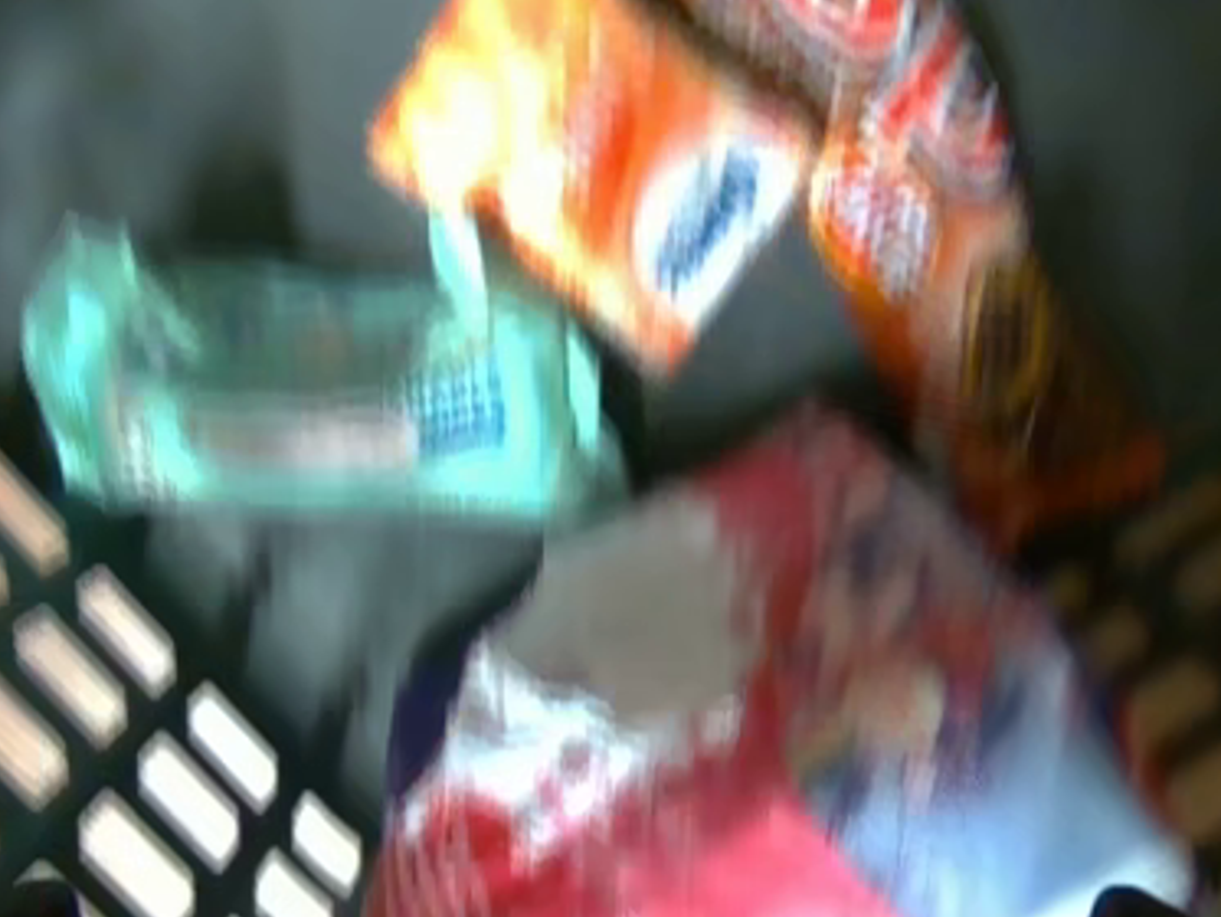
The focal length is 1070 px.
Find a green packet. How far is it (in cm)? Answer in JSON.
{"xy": [260, 384], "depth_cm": 20.9}
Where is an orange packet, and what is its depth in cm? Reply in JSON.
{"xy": [558, 126], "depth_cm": 21.0}
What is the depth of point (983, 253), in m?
0.21
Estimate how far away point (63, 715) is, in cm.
20.8
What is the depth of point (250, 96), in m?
0.22
